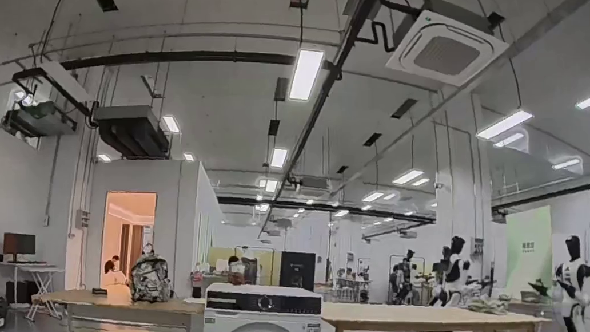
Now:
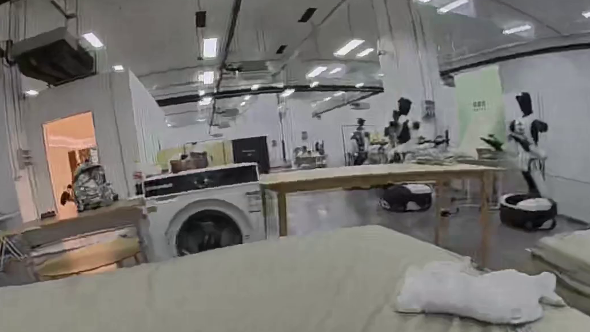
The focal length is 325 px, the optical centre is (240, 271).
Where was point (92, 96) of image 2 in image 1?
[160, 179]
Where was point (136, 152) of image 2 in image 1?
[190, 245]
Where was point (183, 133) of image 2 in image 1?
[235, 233]
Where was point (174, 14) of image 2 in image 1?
[251, 117]
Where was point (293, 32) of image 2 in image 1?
[357, 154]
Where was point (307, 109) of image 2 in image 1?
[356, 231]
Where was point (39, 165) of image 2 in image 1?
[94, 229]
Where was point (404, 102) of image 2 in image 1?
[457, 240]
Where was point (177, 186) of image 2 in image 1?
[240, 303]
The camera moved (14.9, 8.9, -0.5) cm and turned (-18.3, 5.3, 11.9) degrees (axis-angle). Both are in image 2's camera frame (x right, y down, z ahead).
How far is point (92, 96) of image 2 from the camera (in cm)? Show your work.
In image 1: (160, 179)
Lens distortion: too large to triangulate
Depth by eye: about 552.0 cm
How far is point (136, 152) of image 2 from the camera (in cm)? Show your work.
In image 1: (190, 245)
Lens distortion: too large to triangulate
Depth by eye: about 603.8 cm
